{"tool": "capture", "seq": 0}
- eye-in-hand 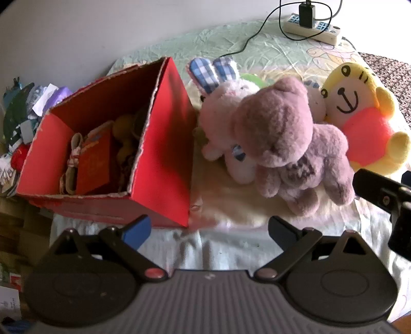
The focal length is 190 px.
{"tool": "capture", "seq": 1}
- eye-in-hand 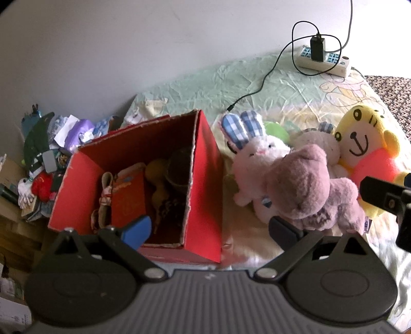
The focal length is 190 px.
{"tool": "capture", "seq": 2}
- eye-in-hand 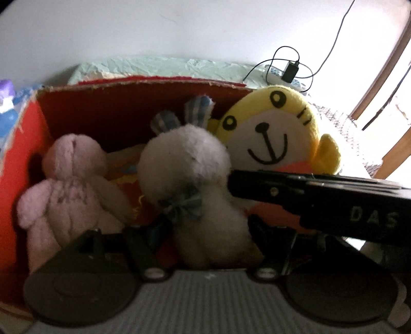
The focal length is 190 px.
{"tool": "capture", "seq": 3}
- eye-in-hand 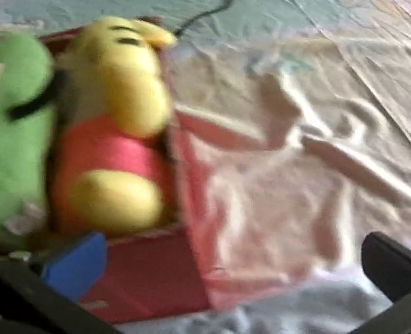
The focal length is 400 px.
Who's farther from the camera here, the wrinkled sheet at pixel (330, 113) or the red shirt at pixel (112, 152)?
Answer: wrinkled sheet
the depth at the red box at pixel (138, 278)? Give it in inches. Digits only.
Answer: 8.4
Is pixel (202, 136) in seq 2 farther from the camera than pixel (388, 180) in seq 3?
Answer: nope
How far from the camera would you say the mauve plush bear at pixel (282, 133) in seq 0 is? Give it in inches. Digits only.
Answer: 4.6
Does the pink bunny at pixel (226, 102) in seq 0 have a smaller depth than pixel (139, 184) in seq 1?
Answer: yep
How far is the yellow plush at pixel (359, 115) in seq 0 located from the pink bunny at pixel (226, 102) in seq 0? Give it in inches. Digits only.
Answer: 6.6
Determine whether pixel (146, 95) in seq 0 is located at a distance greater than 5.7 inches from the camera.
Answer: yep
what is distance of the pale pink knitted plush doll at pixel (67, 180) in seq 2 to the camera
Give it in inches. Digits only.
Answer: 4.6
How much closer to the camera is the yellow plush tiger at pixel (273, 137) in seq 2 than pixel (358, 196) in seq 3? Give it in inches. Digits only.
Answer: 6.6
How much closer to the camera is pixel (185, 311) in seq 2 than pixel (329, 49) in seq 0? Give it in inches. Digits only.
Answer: 11.6
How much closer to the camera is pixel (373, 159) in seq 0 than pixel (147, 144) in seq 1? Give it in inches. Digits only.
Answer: 6.3
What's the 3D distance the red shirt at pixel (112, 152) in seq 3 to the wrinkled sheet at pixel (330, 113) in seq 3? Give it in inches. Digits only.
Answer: 9.8
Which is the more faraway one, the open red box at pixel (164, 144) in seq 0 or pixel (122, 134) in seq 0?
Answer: pixel (122, 134) in seq 0
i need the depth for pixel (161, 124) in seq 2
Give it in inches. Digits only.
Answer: 7.6
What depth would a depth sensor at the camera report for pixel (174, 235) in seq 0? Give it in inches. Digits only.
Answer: 9.4
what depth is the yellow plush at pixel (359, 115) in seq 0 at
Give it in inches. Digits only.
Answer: 7.0
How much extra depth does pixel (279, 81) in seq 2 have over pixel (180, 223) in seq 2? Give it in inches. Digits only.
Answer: 16.4
